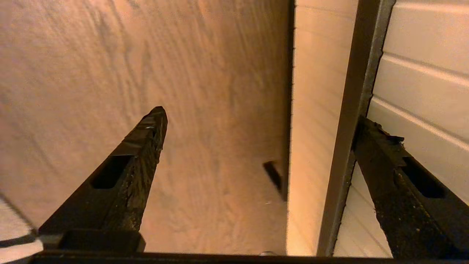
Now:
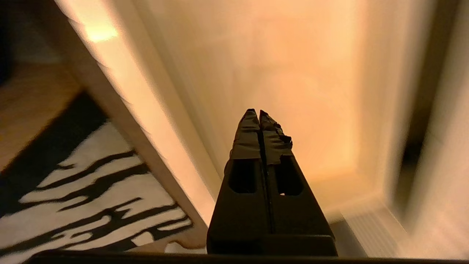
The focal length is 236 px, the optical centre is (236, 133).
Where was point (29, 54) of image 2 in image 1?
out of view
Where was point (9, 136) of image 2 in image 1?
out of view
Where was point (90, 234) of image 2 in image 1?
out of view
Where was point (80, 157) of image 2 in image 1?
out of view
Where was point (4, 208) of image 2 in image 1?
out of view
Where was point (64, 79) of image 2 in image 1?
out of view
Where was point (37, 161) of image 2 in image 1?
out of view
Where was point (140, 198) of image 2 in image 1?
out of view
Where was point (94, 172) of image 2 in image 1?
out of view
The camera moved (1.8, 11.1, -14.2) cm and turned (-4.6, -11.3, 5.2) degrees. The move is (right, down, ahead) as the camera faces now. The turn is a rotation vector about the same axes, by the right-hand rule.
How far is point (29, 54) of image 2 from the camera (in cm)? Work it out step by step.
In image 1: out of view, so can't triangulate
Estimated depth ≈ 42.4 cm
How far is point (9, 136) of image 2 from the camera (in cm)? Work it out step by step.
In image 1: out of view, so can't triangulate
Estimated depth ≈ 48.7 cm
